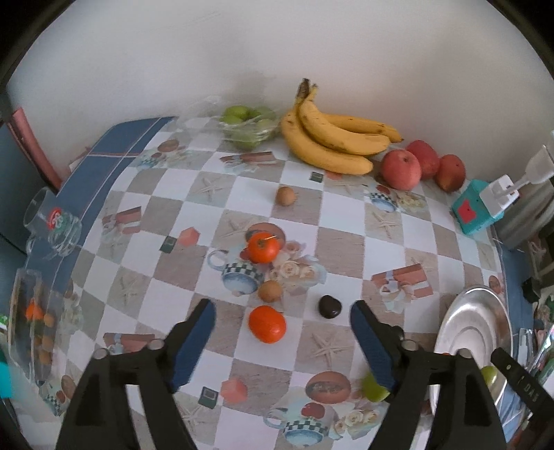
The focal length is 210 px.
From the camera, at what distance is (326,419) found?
0.175 meters

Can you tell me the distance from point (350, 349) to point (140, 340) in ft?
0.842

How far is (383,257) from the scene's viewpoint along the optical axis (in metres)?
0.267

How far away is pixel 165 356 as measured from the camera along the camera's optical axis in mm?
65

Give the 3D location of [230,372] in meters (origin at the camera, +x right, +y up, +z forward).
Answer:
(-0.055, -0.142, 0.199)

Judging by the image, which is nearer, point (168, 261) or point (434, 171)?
point (168, 261)

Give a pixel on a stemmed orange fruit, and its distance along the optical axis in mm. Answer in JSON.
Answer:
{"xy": [262, 245], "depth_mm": 237}

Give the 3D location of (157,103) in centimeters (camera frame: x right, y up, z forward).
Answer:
(-32.1, 36.5, 39.4)

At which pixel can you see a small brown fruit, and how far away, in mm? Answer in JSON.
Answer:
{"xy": [270, 290], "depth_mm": 224}

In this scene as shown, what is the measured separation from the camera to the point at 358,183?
329 millimetres

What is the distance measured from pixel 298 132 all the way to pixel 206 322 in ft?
1.041

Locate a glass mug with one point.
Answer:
(52,221)

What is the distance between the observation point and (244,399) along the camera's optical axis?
0.185 meters

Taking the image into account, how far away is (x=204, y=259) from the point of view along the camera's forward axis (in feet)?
0.850

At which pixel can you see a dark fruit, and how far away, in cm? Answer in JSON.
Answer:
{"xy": [329, 306], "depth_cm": 22.1}

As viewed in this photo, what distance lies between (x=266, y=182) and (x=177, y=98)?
355mm

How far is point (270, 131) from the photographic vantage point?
1.058ft

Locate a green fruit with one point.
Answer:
(374, 385)

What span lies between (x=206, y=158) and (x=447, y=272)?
449mm

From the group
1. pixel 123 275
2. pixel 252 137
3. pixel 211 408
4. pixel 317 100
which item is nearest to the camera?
pixel 211 408

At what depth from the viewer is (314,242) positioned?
274 millimetres

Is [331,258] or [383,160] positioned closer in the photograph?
[331,258]
